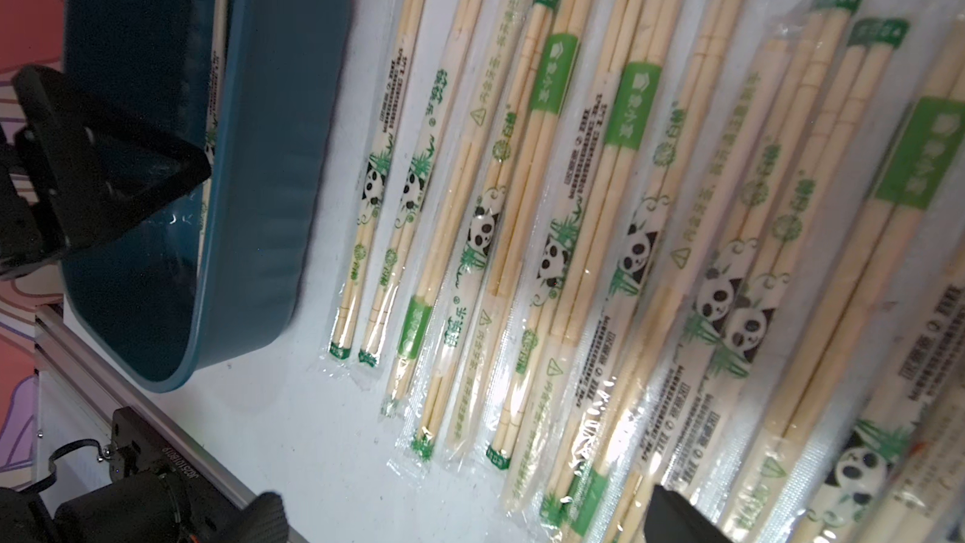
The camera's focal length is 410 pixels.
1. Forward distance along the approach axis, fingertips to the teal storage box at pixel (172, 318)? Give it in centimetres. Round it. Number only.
17
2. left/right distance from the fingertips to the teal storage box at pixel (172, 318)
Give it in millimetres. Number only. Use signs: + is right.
-203
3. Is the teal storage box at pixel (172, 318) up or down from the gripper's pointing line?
down
